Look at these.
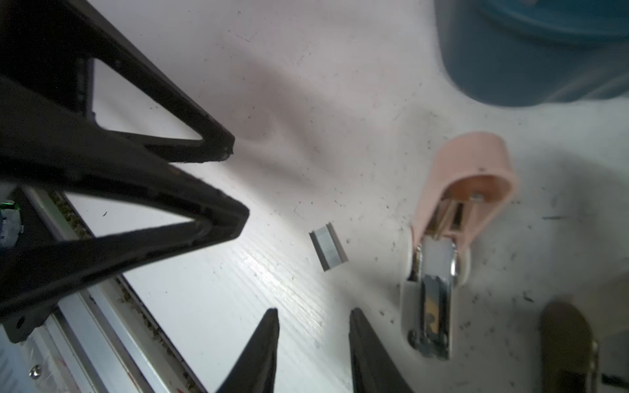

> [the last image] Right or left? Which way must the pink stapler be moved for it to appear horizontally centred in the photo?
Left
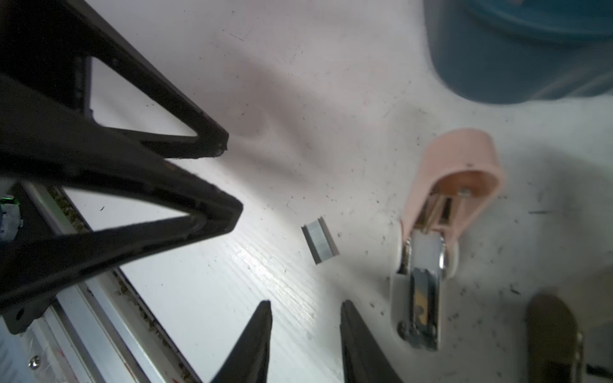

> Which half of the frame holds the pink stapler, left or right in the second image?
Right
